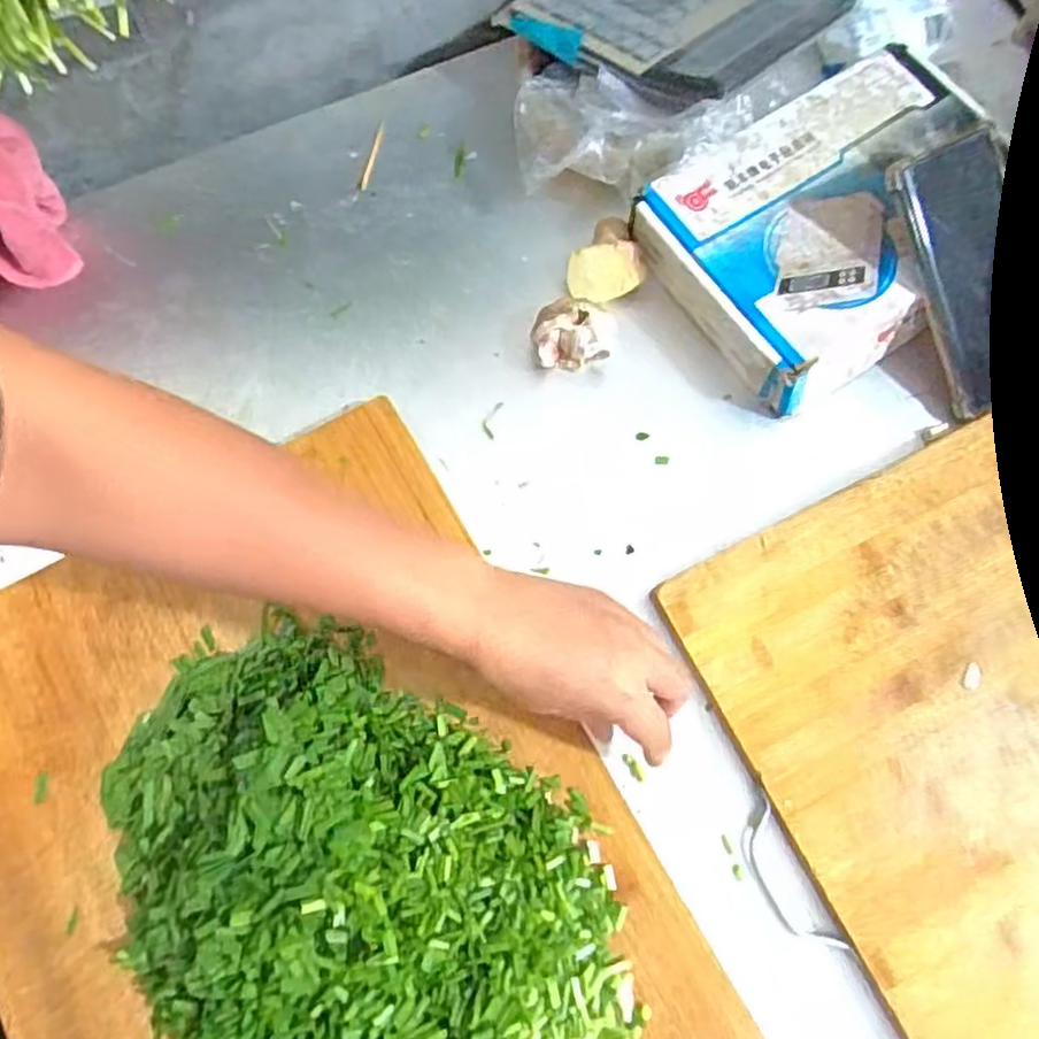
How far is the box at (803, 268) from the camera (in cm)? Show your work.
Edges: (642, 253), (939, 80)
Physical span: about 23.4 cm
Span in the image = sqrt((939 - 642)^2 + (253 - 80)^2) = 344 px
Focal length: about 760 px
Distance from the camera = focal length * physical span / span in the image = 760 * 23.4 / 344 = 51.7 cm
